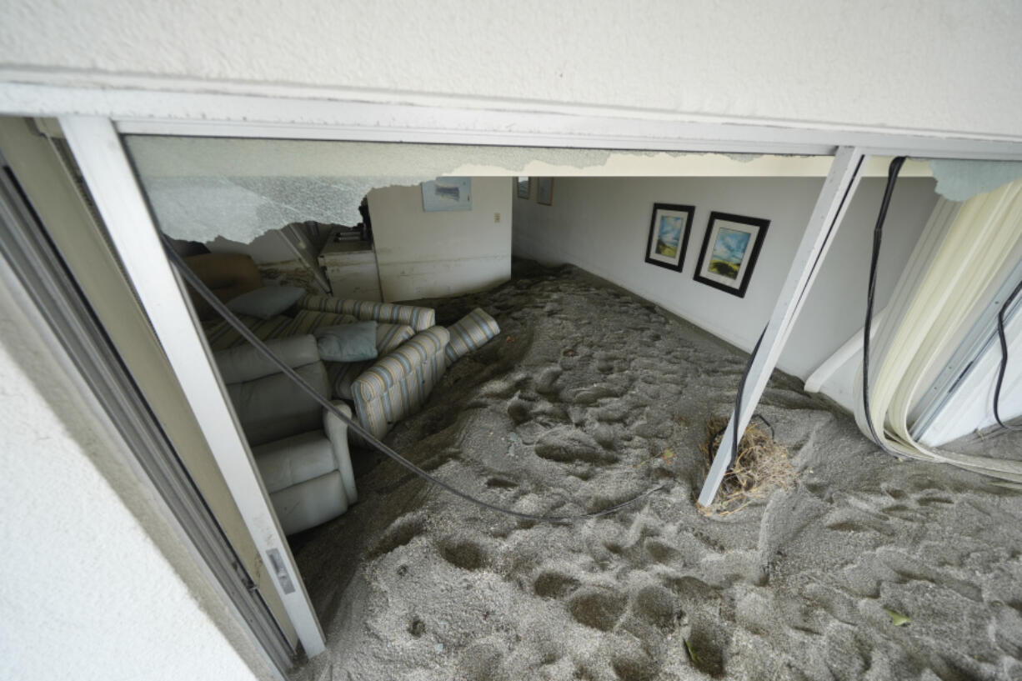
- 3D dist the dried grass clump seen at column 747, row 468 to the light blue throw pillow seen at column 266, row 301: 242 cm.
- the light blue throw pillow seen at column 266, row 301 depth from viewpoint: 235 cm.
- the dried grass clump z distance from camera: 146 cm.
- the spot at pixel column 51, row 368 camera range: 55 cm.
